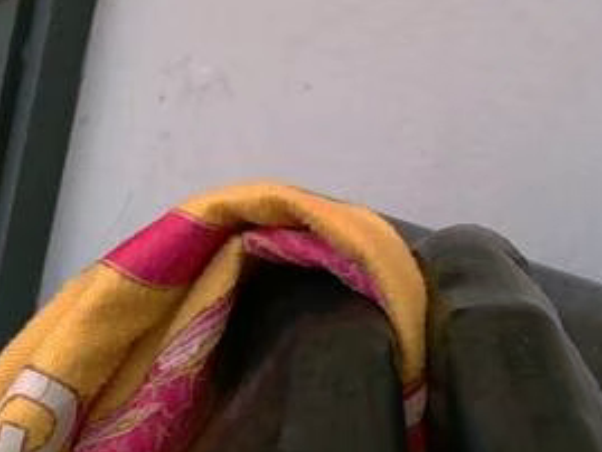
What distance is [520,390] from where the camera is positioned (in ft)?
0.212

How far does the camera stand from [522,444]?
2.41 inches

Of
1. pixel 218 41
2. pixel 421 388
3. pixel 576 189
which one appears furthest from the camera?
pixel 218 41

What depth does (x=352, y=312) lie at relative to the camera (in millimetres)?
74

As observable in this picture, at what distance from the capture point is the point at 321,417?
0.062m

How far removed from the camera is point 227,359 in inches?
3.19

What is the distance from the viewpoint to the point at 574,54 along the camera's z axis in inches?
22.08

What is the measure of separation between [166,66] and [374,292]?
716 mm

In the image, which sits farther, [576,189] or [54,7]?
[54,7]

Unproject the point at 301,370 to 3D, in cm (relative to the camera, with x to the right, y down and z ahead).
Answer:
(0.0, 1.1, 6.7)

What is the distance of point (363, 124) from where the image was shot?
25.70 inches

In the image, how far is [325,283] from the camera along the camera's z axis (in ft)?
0.256

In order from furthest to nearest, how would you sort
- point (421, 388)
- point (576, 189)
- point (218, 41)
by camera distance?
point (218, 41) > point (576, 189) > point (421, 388)

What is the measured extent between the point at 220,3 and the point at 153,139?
13.2cm

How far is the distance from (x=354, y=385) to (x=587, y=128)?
52.8 centimetres

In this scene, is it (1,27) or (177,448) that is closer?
(177,448)

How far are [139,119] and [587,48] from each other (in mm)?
395

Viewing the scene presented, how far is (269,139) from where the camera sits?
2.317 ft

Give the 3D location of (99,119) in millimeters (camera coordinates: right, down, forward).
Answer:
(-181, -96, 814)

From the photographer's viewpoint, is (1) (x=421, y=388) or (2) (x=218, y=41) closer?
(1) (x=421, y=388)

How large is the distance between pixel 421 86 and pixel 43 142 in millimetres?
388

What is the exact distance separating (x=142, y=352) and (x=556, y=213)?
516mm

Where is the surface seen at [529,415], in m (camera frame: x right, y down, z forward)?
(0.016, 0.013, 0.063)
